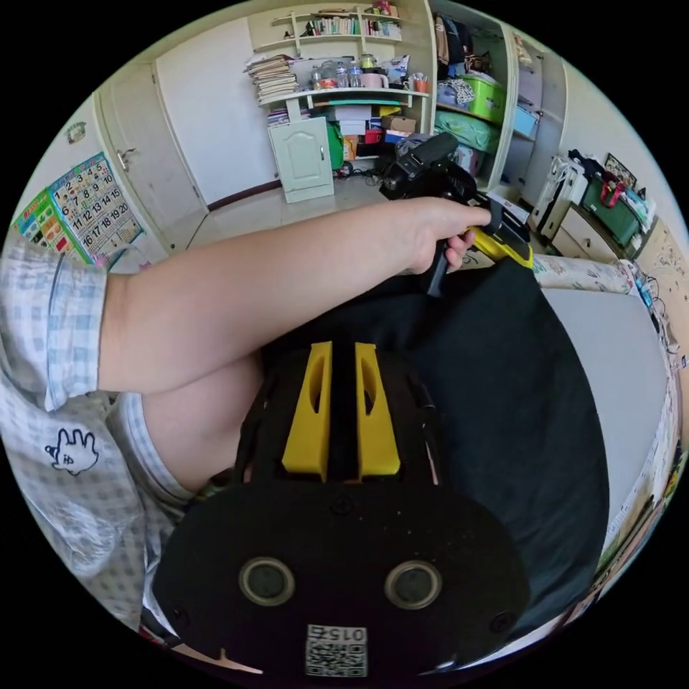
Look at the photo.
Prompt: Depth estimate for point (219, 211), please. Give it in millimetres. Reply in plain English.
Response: Point (219, 211) sits 1768 mm from the camera.

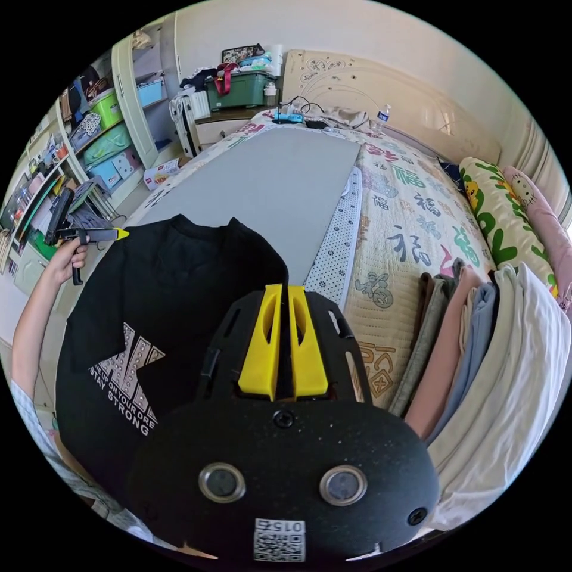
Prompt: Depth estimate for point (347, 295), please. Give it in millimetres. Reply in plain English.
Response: Point (347, 295) sits 271 mm from the camera.

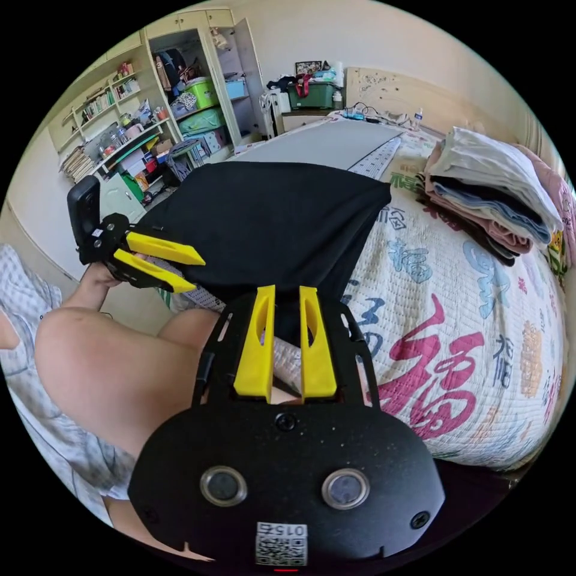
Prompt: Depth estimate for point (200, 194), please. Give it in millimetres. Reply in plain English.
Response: Point (200, 194) sits 380 mm from the camera.

